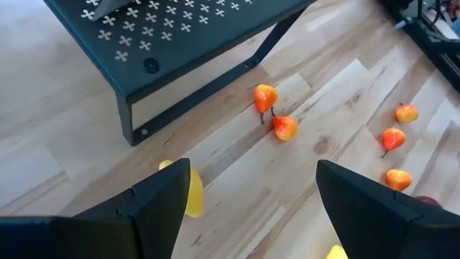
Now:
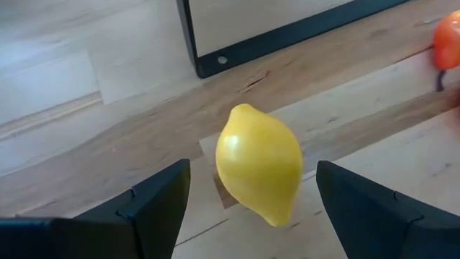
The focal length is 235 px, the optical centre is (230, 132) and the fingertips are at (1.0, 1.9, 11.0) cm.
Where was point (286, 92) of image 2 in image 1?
[187, 142]
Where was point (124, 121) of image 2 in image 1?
[89, 186]
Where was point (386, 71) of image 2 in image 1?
[236, 118]
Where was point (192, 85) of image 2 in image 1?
[128, 151]
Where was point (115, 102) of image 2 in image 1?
[78, 175]
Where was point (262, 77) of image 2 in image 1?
[171, 137]
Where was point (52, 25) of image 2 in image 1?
[9, 131]
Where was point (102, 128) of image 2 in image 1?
[73, 194]
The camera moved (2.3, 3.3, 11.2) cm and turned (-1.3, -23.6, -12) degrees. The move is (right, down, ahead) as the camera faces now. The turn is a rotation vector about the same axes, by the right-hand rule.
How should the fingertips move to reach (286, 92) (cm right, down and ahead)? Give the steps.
In image 1: (187, 142)
Lens distortion: small
Corrected for the turn = (187, 142) rotated by (1.3, 23.6, 12) degrees = (284, 138)
Shift in y = 138 - 92 = 46 px
Pixels from centre = 138 - 132 = 6 px
Depth = (focal length * move down - pixels from centre * move ahead) / shift = (235 * 3.3 - 6 * 11.2) / 46 = (775.5 - 67.2) / 46 = 708.3 / 46 = 15.4 cm
Right of the camera = (x - centre x) * depth / focal length = (286 - 230) * 15.4 / 235 = 3.7 cm
Down from the camera = (y - centre y) * depth / focal length = (92 - 132) * 15.4 / 235 = -2.6 cm
Offset = (right, down, depth) - fingertips = (3.7, -2.6, 15.4) - (1.0, 1.9, 11.0) = (2.7, -4.5, 4.4) cm
Between the fingers? no
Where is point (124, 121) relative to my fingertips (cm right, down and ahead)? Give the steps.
In image 1: (89, 186)
Lens distortion: small
Corrected for the turn = (89, 186) rotated by (1.3, 23.6, 12) degrees = (193, 156)
Shift in x = 193 - 124 = 69 px
Pixels from centre = 193 - 230 = -37 px
Depth = (focal length * move right - pixels from centre * move ahead) / shift = (235 * 2.3 - (-37) * 11.2) / 69 = (540.5 - (-414.4)) / 69 = 954.9 / 69 = 13.8 cm
Right of the camera = (x - centre x) * depth / focal length = (124 - 230) * 13.8 / 235 = -6.2 cm
Down from the camera = (y - centre y) * depth / focal length = (121 - 132) * 13.8 / 235 = -0.6 cm
Offset = (right, down, depth) - fingertips = (-6.2, -0.6, 13.8) - (1.0, 1.9, 11.0) = (-7.2, -2.5, 2.8) cm
Between the fingers? no
